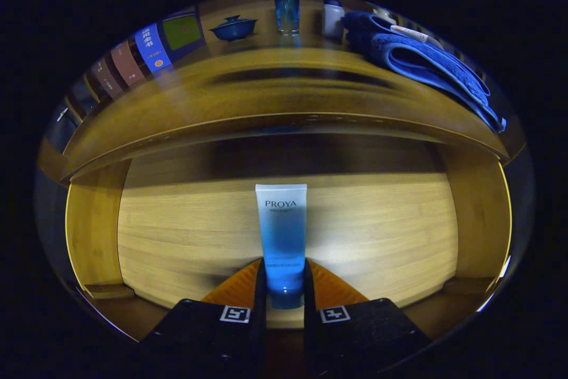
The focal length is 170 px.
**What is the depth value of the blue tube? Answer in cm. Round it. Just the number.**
11

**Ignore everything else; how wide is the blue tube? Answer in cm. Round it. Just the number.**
3

